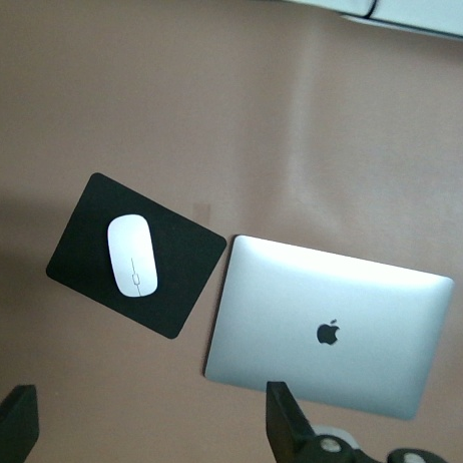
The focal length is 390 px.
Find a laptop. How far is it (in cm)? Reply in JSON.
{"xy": [343, 328], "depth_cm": 53.0}
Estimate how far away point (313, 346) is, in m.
0.534
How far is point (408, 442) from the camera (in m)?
0.553
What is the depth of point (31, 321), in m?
0.551
